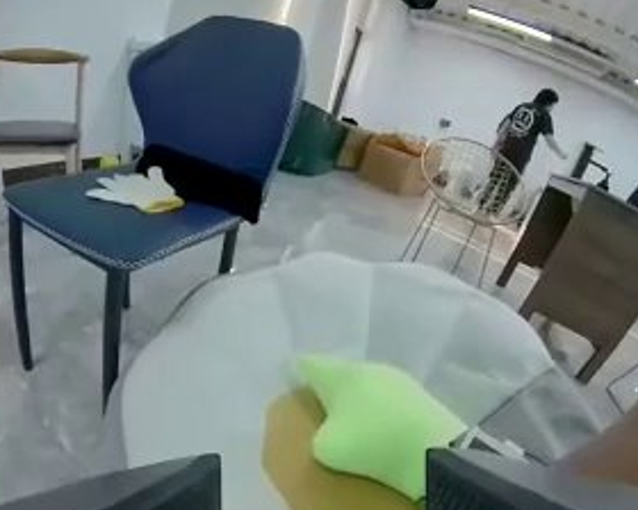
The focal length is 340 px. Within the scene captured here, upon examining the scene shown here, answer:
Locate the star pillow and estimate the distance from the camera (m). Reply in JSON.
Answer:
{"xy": [381, 422], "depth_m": 0.446}

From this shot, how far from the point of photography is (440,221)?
309.5 centimetres

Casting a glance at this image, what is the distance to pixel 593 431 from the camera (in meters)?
0.512

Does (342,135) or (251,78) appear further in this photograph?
(342,135)

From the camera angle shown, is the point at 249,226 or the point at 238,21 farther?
the point at 249,226

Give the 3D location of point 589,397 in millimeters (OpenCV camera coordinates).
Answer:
(1152, 585, 1150)

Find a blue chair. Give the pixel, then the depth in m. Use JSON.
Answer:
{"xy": [187, 126], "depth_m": 0.730}

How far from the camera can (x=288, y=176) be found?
9.596 ft

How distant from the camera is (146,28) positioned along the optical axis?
174.5 cm

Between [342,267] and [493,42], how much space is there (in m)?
5.219

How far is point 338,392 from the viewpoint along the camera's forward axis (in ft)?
1.702

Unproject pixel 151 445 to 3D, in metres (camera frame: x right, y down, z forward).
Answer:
(-0.236, 0.262, 0.407)

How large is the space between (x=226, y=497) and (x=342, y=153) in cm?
370.2

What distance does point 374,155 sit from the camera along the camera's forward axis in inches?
144.30

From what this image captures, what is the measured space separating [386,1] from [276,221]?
425.7 centimetres

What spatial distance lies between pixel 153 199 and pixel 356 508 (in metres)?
0.598

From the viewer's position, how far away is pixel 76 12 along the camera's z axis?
4.328ft

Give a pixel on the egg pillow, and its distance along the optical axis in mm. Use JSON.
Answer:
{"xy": [356, 306], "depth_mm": 780}

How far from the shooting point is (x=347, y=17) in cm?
369.6

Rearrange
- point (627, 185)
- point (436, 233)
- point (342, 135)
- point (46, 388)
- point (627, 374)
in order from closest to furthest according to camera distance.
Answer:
1. point (46, 388)
2. point (627, 374)
3. point (436, 233)
4. point (342, 135)
5. point (627, 185)
